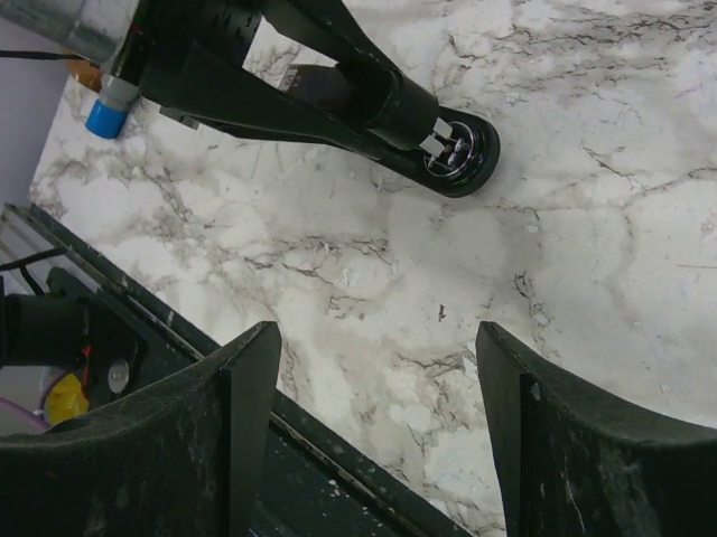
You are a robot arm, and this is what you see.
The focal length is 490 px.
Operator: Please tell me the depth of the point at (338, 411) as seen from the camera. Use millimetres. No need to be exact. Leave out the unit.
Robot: 292
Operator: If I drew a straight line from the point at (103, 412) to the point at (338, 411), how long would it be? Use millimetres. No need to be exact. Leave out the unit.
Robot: 217
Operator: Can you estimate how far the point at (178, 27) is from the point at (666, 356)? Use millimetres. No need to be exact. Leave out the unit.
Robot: 222
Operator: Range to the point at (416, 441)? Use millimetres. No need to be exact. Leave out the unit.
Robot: 258
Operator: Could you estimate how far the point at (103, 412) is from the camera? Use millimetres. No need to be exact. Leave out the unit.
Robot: 86
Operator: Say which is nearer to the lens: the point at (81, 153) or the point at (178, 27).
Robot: point at (178, 27)
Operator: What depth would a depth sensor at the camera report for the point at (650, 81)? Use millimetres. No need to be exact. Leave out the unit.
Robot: 215
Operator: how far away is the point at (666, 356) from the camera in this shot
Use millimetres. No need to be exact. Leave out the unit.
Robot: 194
